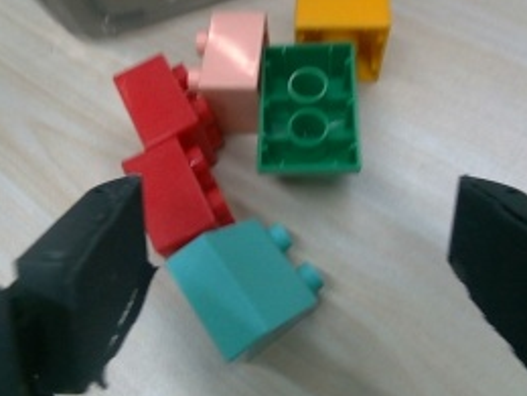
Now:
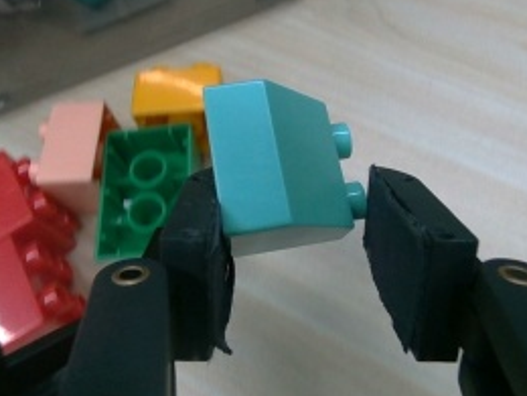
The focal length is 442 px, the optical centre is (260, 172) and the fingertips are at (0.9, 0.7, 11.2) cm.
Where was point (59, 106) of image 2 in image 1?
[219, 15]
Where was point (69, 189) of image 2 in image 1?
[231, 97]
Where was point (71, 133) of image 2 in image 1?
[234, 40]
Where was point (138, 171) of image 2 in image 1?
[297, 86]
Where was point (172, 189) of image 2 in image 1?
[333, 108]
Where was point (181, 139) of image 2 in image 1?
[343, 57]
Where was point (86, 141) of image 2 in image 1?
[249, 49]
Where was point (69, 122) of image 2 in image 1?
[232, 31]
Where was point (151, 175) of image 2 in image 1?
[311, 91]
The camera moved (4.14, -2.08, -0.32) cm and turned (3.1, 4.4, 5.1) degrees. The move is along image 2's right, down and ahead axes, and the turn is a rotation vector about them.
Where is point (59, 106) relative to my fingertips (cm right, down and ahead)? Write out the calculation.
Match in image 1: (219, 15)
Lens distortion: small
Without the rotation = (219, 15) rotated by (-3.1, -4.4, -5.1) degrees = (173, 46)
Shift in x = 173 - 59 = 114 px
Pixels from centre = 173 - 260 = -87 px
Depth = (focal length * move right - pixels from centre * move ahead) / shift = (442 * 4.14 - (-87) * (-0.32)) / 114 = (1829.88 - 27.84) / 114 = 1802.04 / 114 = 15.8 cm
Right of the camera = (x - centre x) * depth / focal length = (59 - 260) * 15.8 / 442 = -7.2 cm
Down from the camera = (y - centre y) * depth / focal length = (106 - 172) * 15.8 / 442 = -2.4 cm
From the fingertips = (right, down, depth) - fingertips = (-7.2, -2.4, 15.8) - (0.9, 0.7, 11.2) = (-8.1, -3.1, 4.6) cm
Would the fingertips close on that exact spot? no
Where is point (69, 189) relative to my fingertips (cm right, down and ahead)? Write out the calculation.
Match in image 1: (231, 97)
Lens distortion: small
Without the rotation = (231, 97) rotated by (-3.1, -4.4, -5.1) degrees = (192, 125)
Shift in x = 192 - 69 = 123 px
Pixels from centre = 192 - 260 = -68 px
Depth = (focal length * move right - pixels from centre * move ahead) / shift = (442 * 4.14 - (-68) * (-0.32)) / 123 = (1829.88 - 21.76) / 123 = 1808.12 / 123 = 14.7 cm
Right of the camera = (x - centre x) * depth / focal length = (69 - 260) * 14.7 / 442 = -6.4 cm
Down from the camera = (y - centre y) * depth / focal length = (189 - 172) * 14.7 / 442 = 0.6 cm
From the fingertips = (right, down, depth) - fingertips = (-6.4, 0.6, 14.7) - (0.9, 0.7, 11.2) = (-7.3, -0.1, 3.5) cm
Would the fingertips close on that exact spot? no
